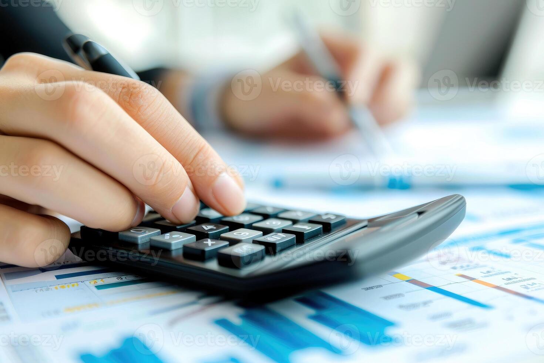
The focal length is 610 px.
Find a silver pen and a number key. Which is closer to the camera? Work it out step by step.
Silver pen: at (335, 77), depth ≈ 44.1 cm
Number key: at (241, 220), depth ≈ 20.8 cm
Comparison: 20.8 < 44.1
Closer to the camera: number key
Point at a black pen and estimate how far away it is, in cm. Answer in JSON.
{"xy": [96, 57], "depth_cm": 23.4}
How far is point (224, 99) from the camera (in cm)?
52.9
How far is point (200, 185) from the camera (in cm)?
21.5
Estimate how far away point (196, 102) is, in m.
0.51
